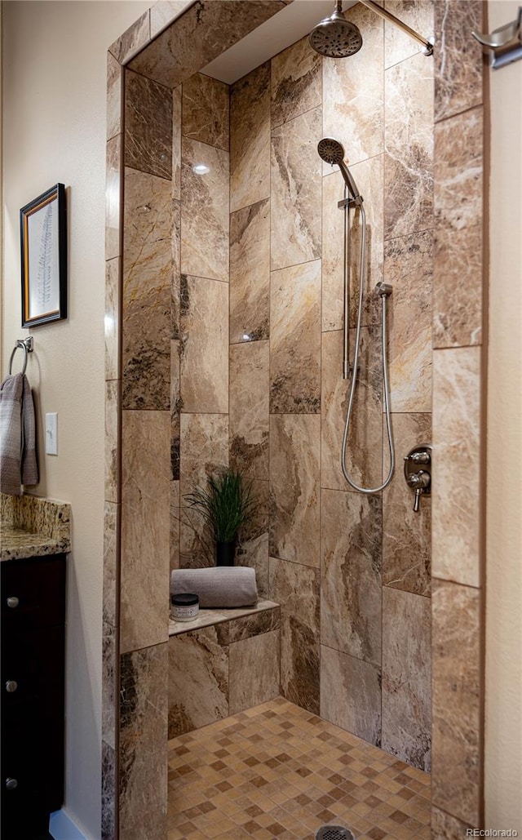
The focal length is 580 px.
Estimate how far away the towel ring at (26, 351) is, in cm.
204.5
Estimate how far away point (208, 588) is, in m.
2.50
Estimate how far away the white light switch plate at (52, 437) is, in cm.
188.4
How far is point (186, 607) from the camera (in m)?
2.38
